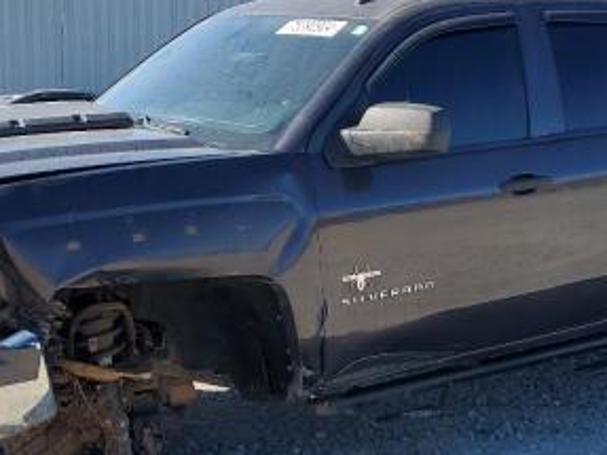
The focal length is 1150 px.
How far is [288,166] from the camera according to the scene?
13.5ft

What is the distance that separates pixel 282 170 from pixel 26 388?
1.19m

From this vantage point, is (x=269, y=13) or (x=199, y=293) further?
(x=269, y=13)

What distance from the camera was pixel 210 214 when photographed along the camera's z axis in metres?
3.87

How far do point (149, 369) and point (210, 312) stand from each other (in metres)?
0.38

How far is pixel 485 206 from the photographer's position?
4.60 meters

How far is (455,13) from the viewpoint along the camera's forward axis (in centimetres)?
476

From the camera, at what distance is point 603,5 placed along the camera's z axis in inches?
211

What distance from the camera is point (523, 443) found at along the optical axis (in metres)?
5.12

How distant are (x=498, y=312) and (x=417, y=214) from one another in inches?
24.7

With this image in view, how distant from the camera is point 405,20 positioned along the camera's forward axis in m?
4.59

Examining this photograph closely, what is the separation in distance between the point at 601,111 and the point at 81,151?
2.43 metres

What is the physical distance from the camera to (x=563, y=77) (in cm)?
505

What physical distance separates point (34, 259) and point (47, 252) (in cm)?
5

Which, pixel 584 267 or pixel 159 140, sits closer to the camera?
pixel 159 140

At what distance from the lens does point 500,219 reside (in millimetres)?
4655

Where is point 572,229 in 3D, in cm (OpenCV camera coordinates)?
(116, 1, 492)

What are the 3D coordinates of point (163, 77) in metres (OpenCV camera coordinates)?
(-0.62, -0.67, 5.17)

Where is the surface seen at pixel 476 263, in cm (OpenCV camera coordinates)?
(70, 15, 460)

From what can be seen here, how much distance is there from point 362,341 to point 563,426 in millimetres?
1535
